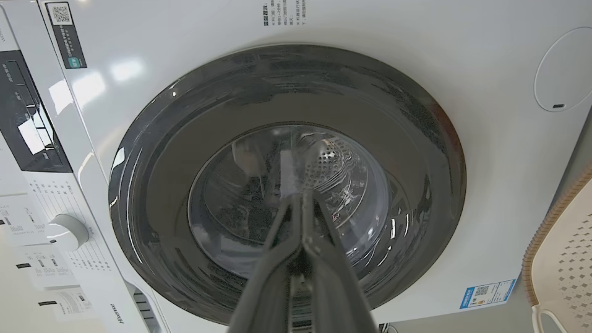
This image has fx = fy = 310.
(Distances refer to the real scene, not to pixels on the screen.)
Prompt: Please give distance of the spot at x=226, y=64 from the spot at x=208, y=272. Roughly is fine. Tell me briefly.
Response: Estimated: 336 mm.

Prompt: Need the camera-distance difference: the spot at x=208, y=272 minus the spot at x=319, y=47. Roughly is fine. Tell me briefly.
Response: 196 mm more distance.

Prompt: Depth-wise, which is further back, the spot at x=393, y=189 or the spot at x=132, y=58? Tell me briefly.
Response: The spot at x=393, y=189, I'd say.

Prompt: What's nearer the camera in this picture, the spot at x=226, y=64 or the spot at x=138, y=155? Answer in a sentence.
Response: I'd say the spot at x=226, y=64.

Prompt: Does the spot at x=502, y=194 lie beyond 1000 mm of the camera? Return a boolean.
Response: false

